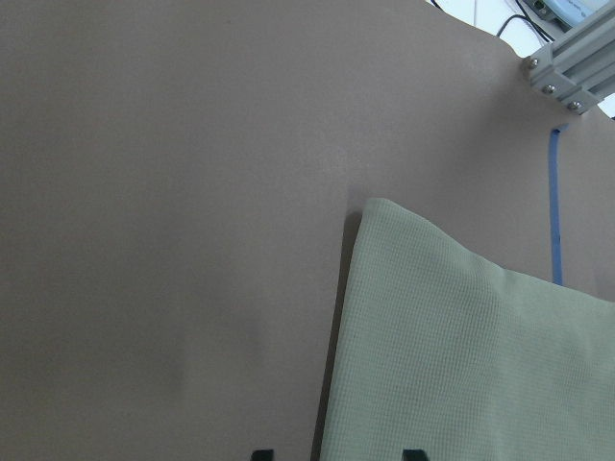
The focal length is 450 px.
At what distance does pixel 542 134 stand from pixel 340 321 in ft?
0.855

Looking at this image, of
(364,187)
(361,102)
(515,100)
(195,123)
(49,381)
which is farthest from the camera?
(515,100)

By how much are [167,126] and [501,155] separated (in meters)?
0.249

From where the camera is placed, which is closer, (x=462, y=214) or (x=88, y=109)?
(x=88, y=109)

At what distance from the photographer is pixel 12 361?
0.175m

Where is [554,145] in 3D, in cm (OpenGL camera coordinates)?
(21.1, 7.5, -38.1)

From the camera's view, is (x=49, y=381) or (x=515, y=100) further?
(x=515, y=100)

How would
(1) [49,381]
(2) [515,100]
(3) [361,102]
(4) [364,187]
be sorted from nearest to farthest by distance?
(1) [49,381] → (4) [364,187] → (3) [361,102] → (2) [515,100]

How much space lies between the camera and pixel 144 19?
246mm

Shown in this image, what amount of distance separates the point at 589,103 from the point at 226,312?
1.205ft

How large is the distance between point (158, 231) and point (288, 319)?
0.078 m

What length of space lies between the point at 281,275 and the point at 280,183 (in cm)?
5.3

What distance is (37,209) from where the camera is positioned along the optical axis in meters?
0.195

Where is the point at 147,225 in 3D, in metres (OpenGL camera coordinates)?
(-0.077, 0.004, -0.213)

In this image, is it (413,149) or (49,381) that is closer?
(49,381)

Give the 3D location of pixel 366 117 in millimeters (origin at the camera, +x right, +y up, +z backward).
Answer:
(39, 77, -296)

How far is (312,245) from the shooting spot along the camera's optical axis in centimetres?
24.9

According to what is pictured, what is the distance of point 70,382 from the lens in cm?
18.1

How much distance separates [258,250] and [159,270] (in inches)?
1.98

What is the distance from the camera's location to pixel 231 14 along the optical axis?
0.896 feet

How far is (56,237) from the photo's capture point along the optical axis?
19.5 cm

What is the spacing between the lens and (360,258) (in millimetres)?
258

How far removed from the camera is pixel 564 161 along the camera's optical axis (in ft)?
1.247
